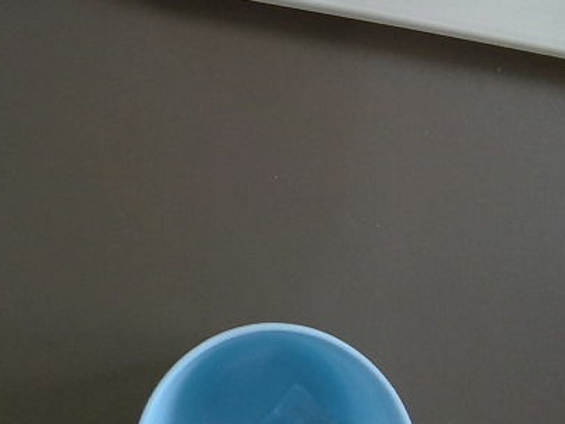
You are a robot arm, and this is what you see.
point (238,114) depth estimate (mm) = 276
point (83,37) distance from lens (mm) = 276
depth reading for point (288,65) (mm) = 280
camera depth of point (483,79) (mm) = 284
